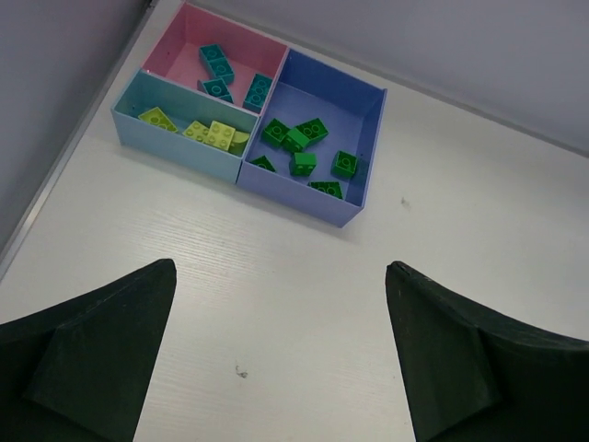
nearer the camera, the spot at 359,257 or the spot at 228,394	The spot at 228,394
camera range to the spot at 277,142	52.7 cm
less depth (the spot at 130,388 vs the spot at 270,289)	The spot at 130,388
